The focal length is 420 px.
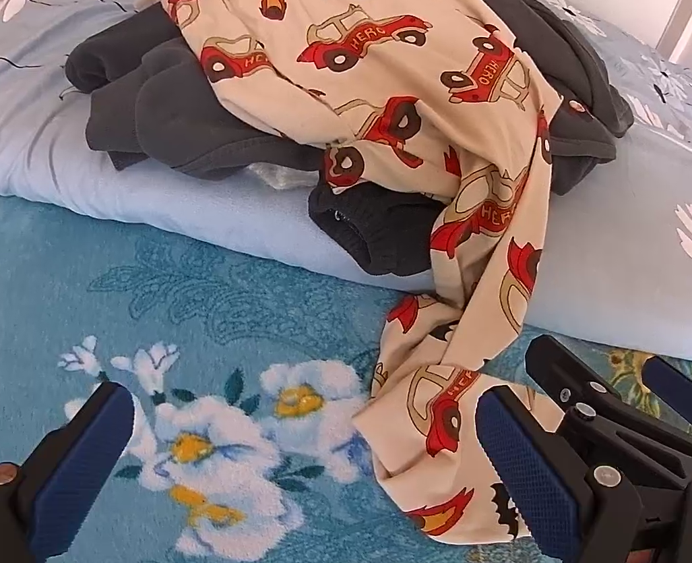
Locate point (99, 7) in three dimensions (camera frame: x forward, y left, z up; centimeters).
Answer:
(36.5, 30.0, 34.4)

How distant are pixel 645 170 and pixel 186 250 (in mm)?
511

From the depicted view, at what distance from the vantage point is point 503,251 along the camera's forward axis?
0.254m

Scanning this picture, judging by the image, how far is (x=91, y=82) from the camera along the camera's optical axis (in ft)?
1.000

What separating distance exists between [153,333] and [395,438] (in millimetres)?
176

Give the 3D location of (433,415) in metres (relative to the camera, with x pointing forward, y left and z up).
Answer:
(0.240, -0.055, -0.082)

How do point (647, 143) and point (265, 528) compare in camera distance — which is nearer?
point (265, 528)

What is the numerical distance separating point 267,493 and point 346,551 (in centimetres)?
6.1

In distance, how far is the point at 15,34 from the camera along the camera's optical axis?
34.0cm

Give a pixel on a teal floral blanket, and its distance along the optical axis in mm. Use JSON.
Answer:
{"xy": [92, 315], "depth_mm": 262}

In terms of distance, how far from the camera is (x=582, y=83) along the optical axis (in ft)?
0.948

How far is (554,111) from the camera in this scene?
0.902 feet

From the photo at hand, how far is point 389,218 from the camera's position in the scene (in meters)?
0.258

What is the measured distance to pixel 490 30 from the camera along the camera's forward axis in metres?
0.277

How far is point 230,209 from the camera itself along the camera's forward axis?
0.277 meters

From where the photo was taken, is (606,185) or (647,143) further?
(647,143)

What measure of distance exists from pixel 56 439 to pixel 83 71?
36.8 centimetres

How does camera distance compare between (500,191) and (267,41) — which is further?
(267,41)
